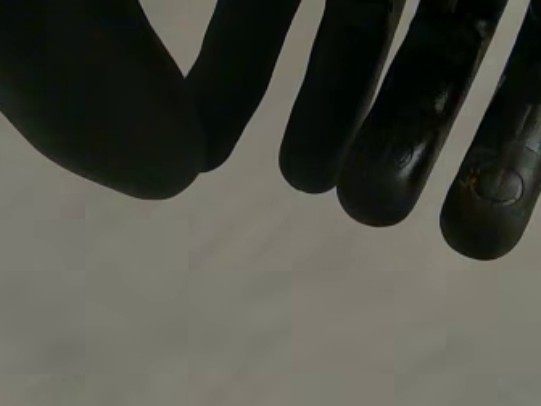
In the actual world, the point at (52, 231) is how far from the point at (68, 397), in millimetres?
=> about 155 millimetres
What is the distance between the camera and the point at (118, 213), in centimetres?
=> about 56.2 centimetres
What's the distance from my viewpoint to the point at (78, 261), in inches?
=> about 22.2 inches
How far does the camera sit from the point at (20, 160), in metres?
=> about 0.553 metres
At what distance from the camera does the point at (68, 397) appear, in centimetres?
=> about 57.8 centimetres
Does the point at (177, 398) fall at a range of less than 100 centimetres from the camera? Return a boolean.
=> true
